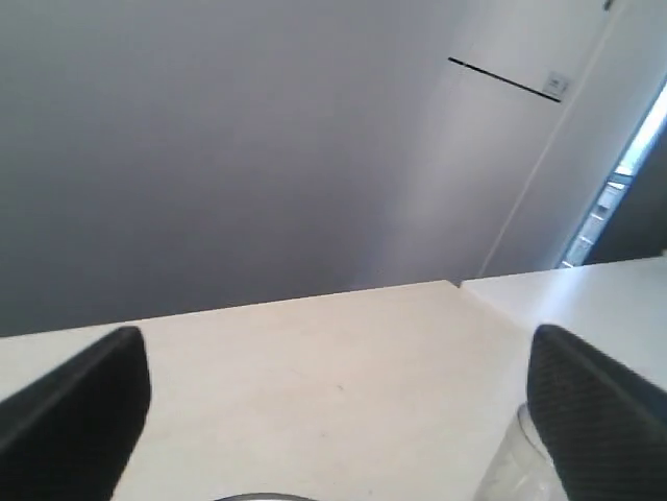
camera proximity pixel x=173, y=482 vs pixel x=251, y=413	pixel x=173, y=482
closer one (pixel x=264, y=400, pixel x=257, y=474)	pixel x=257, y=474
nearest pick (pixel x=534, y=320, pixel x=274, y=386)	pixel x=274, y=386
measured distance pixel x=309, y=447 to pixel x=251, y=413	6.3 cm
point-to-point distance pixel x=534, y=320–pixel x=173, y=482	74.1 cm
estimated depth of pixel x=309, y=447	48.2 cm
